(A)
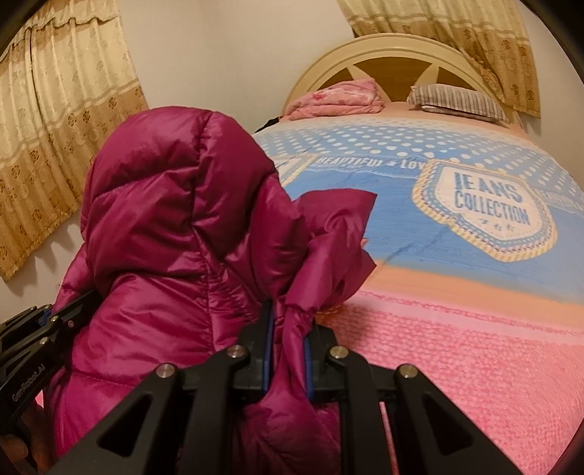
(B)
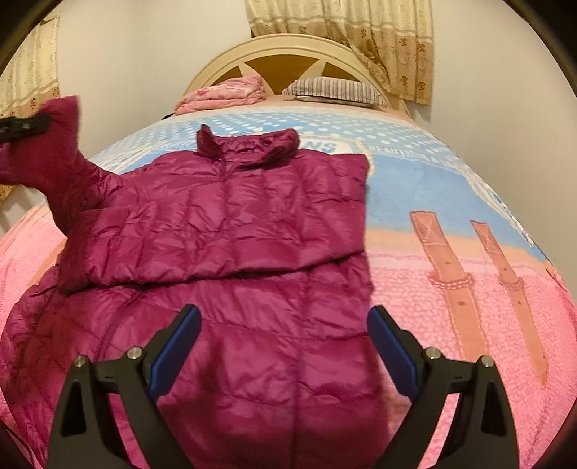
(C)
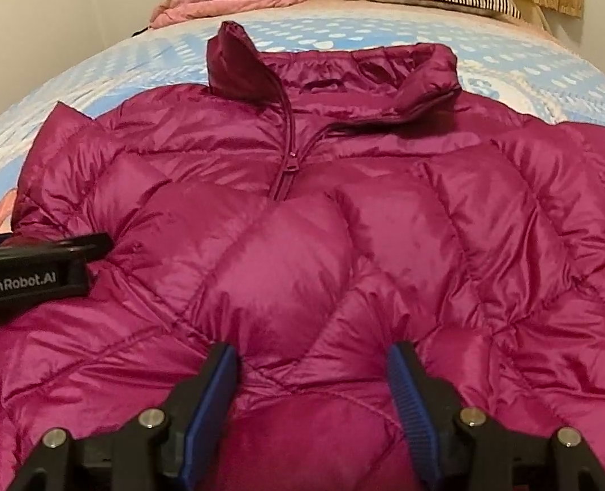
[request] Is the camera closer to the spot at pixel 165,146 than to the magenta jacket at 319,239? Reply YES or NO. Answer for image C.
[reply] NO
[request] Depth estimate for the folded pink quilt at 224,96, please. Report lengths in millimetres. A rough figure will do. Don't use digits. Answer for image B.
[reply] One thousand ninety-three millimetres
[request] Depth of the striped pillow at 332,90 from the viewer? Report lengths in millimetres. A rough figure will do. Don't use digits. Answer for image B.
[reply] One thousand sixty-three millimetres
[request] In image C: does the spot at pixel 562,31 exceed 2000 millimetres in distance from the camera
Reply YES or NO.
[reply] NO
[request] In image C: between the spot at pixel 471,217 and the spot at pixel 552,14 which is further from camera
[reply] The spot at pixel 552,14
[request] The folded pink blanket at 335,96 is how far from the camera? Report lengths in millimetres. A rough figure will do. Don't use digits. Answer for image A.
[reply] One thousand one hundred twenty-five millimetres
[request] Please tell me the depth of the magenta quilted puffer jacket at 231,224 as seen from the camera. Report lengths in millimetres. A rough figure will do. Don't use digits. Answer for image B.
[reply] Two hundred sixteen millimetres
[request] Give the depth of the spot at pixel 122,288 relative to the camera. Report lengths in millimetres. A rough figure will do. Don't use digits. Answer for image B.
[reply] One hundred fifty-nine millimetres
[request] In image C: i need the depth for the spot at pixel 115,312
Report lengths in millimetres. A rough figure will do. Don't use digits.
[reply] One hundred sixteen millimetres
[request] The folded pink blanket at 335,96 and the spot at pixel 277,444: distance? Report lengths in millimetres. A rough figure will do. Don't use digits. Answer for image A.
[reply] One thousand four hundred eight millimetres
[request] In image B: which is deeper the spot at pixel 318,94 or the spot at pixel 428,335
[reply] The spot at pixel 318,94
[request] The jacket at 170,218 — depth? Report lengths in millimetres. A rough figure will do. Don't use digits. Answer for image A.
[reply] One hundred one millimetres
